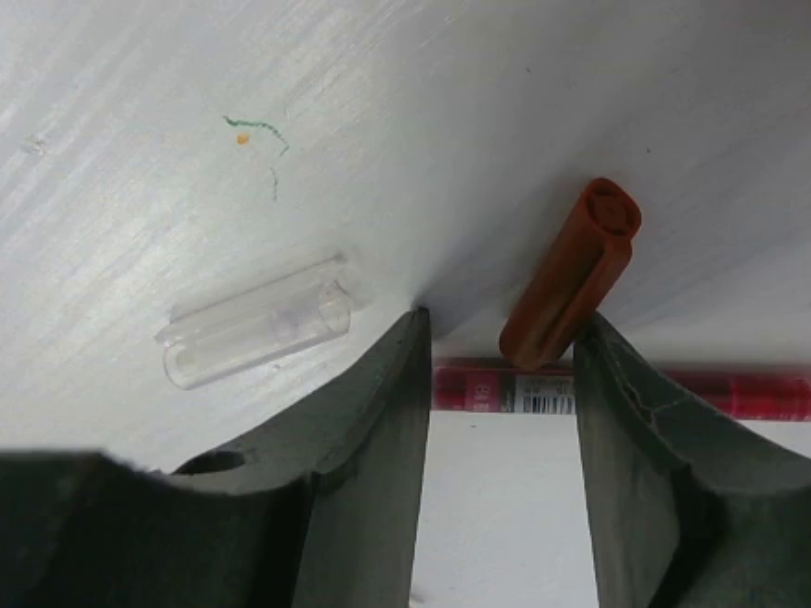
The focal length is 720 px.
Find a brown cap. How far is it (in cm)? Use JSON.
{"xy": [590, 253], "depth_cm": 12.5}
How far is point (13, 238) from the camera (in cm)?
13.6
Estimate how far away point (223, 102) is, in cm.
11.6
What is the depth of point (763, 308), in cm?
14.8
